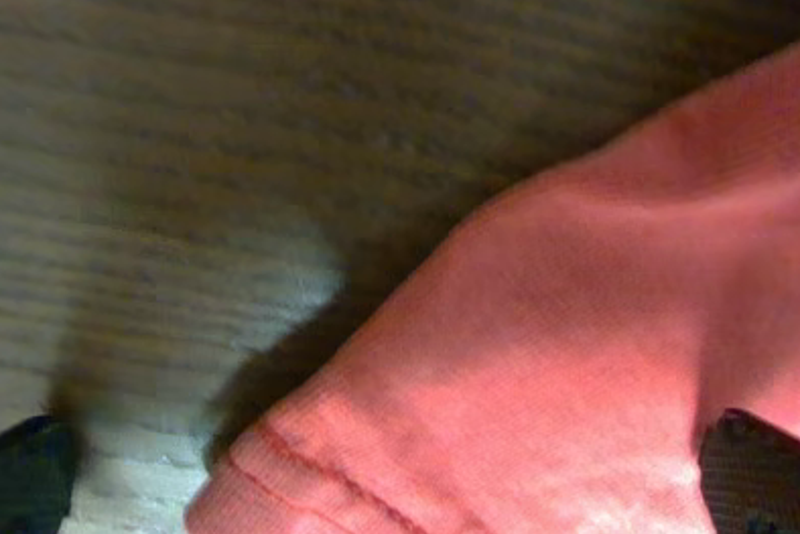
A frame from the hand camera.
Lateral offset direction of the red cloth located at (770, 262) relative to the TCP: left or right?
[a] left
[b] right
[b] right
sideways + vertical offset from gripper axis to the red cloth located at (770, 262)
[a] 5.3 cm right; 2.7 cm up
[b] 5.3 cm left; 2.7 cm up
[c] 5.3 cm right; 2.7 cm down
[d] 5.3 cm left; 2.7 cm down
[a] 5.3 cm right; 2.7 cm up
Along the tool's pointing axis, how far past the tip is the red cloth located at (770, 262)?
0.7 cm.
